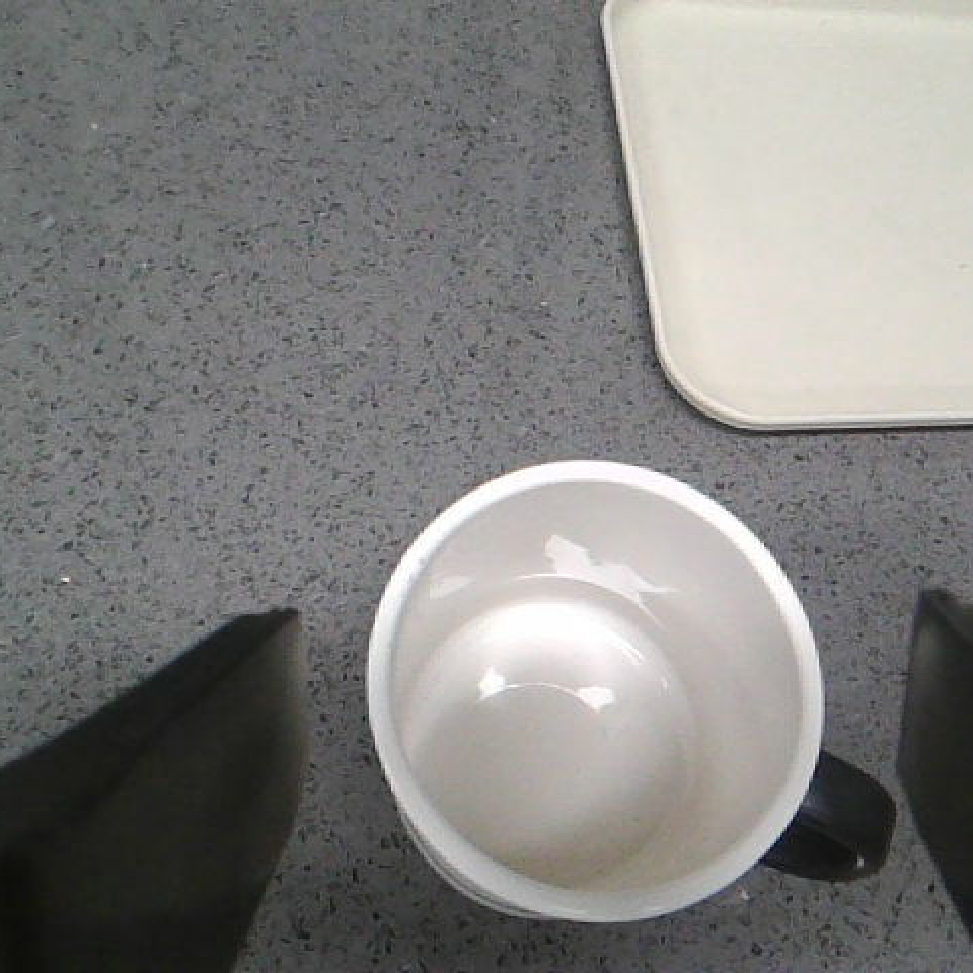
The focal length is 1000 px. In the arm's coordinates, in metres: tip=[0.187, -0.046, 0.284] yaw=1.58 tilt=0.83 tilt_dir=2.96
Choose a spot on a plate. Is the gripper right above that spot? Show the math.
Plate: pixel (931, 205)
Spot straight below the gripper: (457, 840)
Error right in the image ≈ 0.171 m
Error up in the image ≈ 0.244 m
Image right, in the arm's axes = (cos(yaw), sin(yaw)) = (cos(1.58), sin(1.58)) = (-0.009, 1.000)
Image up, in the arm's axes = (-sin(yaw), cos(yaw)) = (-1.000, -0.009)
Move = error right × image right + error up × image up = 0.171 × (-0.009, 1.000) + 0.244 × (-1.000, -0.009) = (-0.246, 0.169) m
Goal = tip + move = (0.187, -0.046) + (-0.246, 0.169) = (-0.059, 0.123) m
Length of the move = √((-0.246)² + 0.169²) = 0.298 m
Lined up (within 0.02 m)? 0.298 ≥ 0.02, so no
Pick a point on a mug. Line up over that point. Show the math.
Mug: pixel (592, 694)
Spot straight below the gripper: (457, 840)
Error right in the image ≈ 0.036 m
Error up in the image ≈ 0.041 m
Image right, in the arm's axes = (cos(yaw), sin(yaw)) = (cos(1.58), sin(1.58)) = (-0.009, 1.000)
Image up, in the arm's axes = (-sin(yaw), cos(yaw)) = (-1.000, -0.009)
Move = error right × image right + error up × image up = 0.036 × (-0.009, 1.000) + 0.041 × (-1.000, -0.009) = (-0.041, 0.036) m
Goal = tip + move = (0.187, -0.046) + (-0.041, 0.036) = (0.146, -0.010) m
Length of the move = √((-0.041)² + 0.036²) = 0.055 m
Already lined up (within 0.02 m)? 0.055 ≥ 0.02, so no
